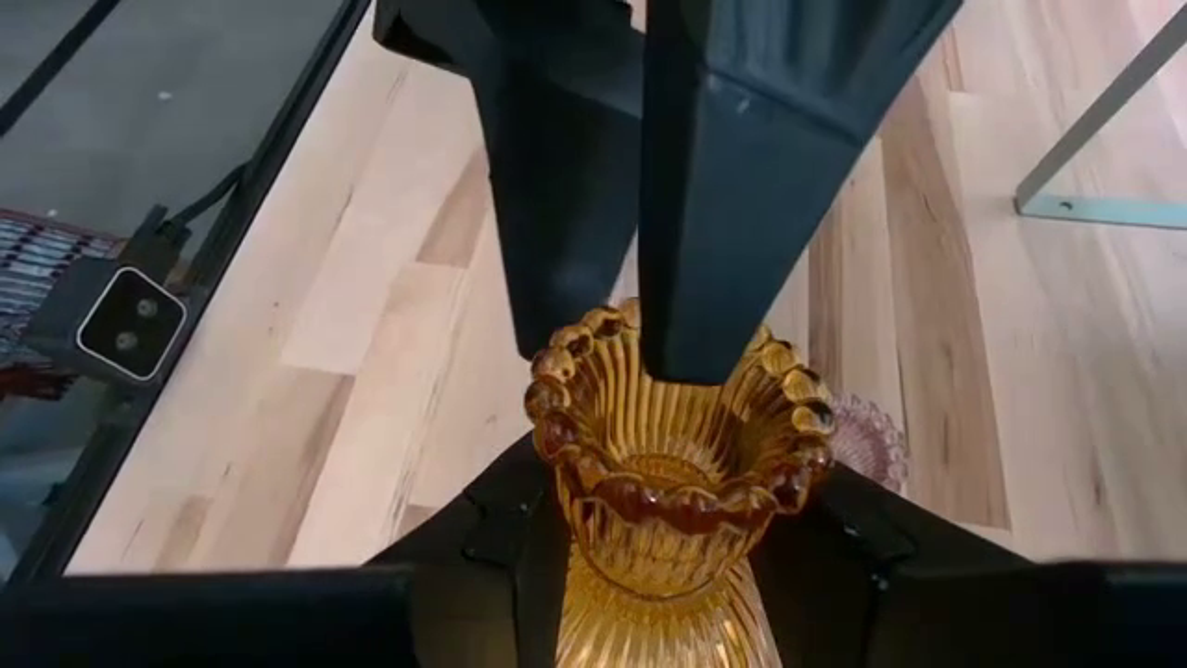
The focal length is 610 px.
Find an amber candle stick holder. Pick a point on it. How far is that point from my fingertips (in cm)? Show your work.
Where the fingertips would meet: at (662, 442), depth ≈ 10.9 cm
Amber candle stick holder: at (681, 461), depth ≈ 9.8 cm
Ahead = object depth − fingertip depth = 9.8 − 10.9 = -1.1 cm
Right of the fingertips ≈ 0.2 cm
Down from the fingertips ≈ 0.1 cm
Straight-line distance = √(ahead² + right² + down²) = √((-1.1)² + 0.2² + 0.1²) = 1.1 cm
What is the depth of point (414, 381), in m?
0.303
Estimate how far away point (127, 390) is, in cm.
28.7
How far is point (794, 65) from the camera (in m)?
0.070
